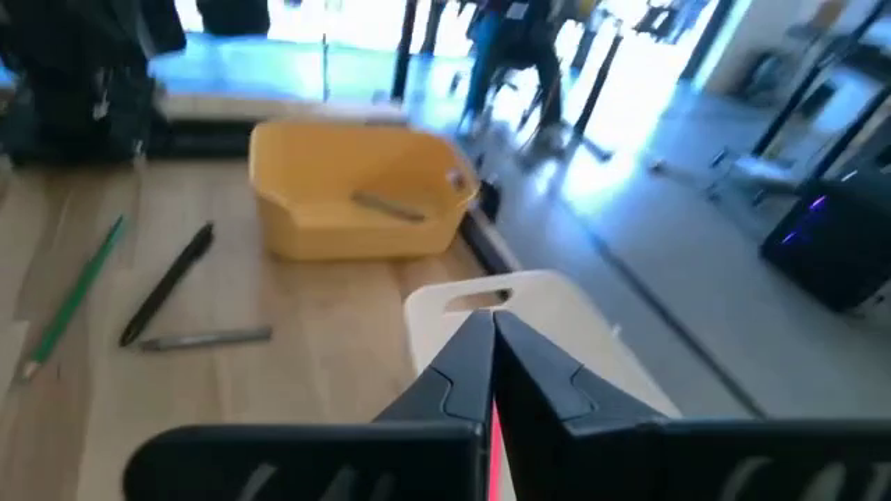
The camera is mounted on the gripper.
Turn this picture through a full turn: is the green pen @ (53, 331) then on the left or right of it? left
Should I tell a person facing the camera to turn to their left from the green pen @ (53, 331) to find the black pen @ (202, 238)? yes
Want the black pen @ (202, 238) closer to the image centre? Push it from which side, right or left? left
